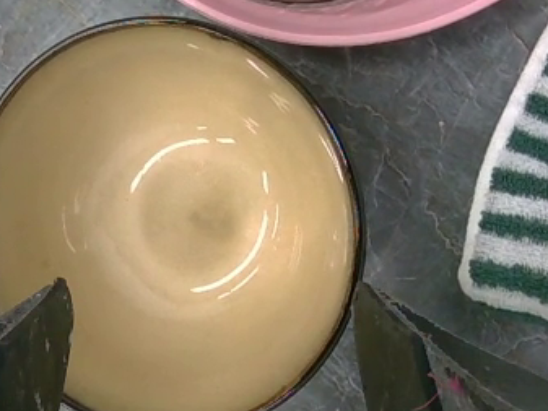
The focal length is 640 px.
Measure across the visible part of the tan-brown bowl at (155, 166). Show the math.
Real size ≈ 12.9 cm
Edges: (25, 68), (308, 380)
Size in the image = √((308 − 25)² + (380 − 68)²) = 421 px
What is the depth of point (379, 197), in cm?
24.3
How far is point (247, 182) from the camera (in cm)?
24.1
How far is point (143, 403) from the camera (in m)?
0.21
